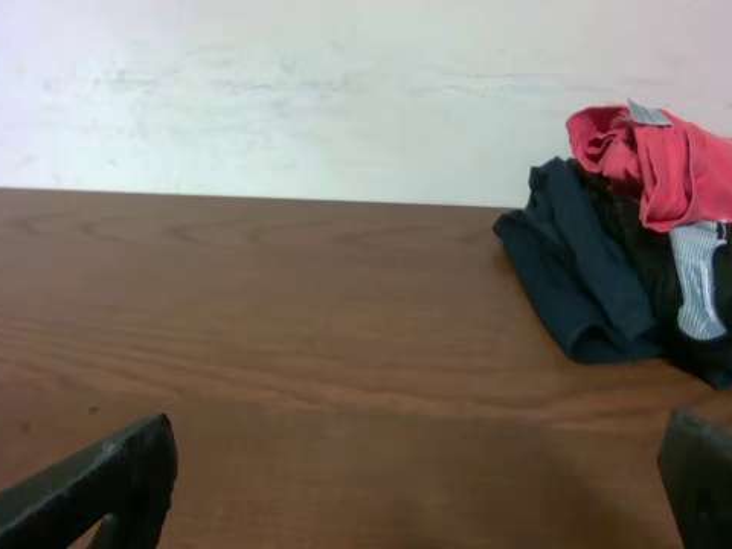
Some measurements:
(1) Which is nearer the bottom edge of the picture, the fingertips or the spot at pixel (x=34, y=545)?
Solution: The spot at pixel (x=34, y=545) is closer to the bottom edge than the fingertips.
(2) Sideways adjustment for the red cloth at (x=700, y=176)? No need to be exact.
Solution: 22 cm to the right, approximately.
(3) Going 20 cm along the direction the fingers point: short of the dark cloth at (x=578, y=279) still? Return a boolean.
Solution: true
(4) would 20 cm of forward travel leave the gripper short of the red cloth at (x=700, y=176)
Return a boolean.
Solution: true
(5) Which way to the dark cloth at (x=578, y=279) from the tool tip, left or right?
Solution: Easy: right.
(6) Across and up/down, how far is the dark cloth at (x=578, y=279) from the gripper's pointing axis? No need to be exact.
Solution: It's 13 cm to the right and 10 cm down.
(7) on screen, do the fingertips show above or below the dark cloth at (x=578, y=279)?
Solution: The fingertips appear below the dark cloth at (x=578, y=279) in the 2D image.
